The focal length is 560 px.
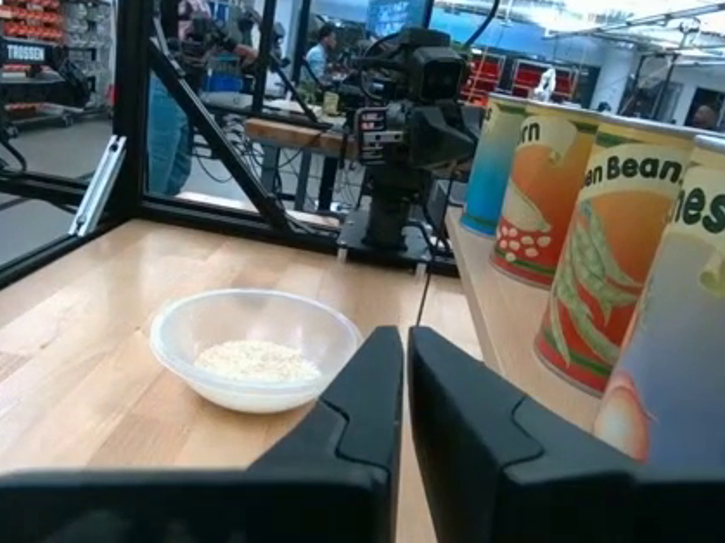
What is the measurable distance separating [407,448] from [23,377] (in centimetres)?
28.2

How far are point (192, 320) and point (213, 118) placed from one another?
15.13 inches

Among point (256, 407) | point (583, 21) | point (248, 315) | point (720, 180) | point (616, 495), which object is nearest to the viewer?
point (616, 495)

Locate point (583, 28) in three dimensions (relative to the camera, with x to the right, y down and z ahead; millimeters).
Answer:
(1819, -2002, 4533)

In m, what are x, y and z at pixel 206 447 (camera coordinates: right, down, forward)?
(-0.103, 0.115, 0.364)

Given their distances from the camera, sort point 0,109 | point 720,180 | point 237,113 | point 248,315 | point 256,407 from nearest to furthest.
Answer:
point 720,180
point 256,407
point 248,315
point 0,109
point 237,113

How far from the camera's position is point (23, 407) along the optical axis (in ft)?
1.197

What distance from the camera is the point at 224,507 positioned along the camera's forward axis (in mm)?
32

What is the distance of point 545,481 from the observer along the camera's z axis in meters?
0.054

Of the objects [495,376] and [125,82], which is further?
[125,82]

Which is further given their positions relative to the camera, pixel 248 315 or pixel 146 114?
pixel 146 114

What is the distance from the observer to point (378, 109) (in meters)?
0.567

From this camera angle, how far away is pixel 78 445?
34.2 centimetres

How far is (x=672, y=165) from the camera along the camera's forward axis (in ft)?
0.609

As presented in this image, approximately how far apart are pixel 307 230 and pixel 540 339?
1.832 feet

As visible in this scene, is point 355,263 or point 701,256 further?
point 355,263

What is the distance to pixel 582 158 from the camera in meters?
0.297

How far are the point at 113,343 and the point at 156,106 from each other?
0.482 m

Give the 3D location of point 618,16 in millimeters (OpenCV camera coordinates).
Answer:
(2074, -2072, 4465)

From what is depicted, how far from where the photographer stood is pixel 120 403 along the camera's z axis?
0.387m

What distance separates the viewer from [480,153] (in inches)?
15.81

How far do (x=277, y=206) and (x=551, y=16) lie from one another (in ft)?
15.106

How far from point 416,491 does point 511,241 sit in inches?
6.81
